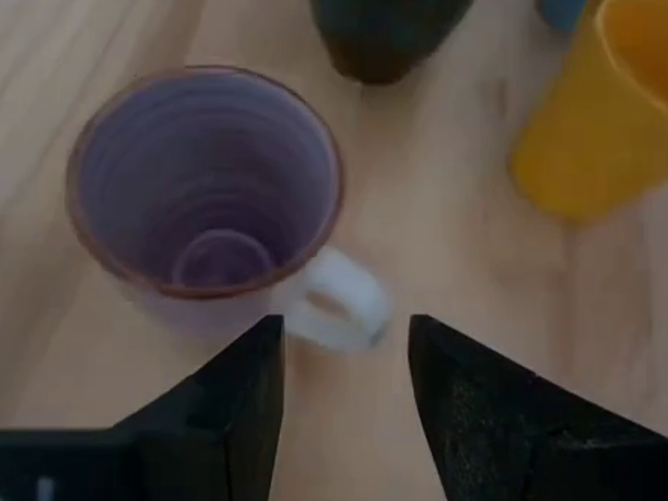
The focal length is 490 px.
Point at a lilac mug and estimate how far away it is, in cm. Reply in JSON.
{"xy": [206, 184], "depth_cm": 21.4}
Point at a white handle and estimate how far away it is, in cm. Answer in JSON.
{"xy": [340, 280], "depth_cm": 16.1}
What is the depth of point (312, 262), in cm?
14.6
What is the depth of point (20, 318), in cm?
22.8
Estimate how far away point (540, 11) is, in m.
0.361
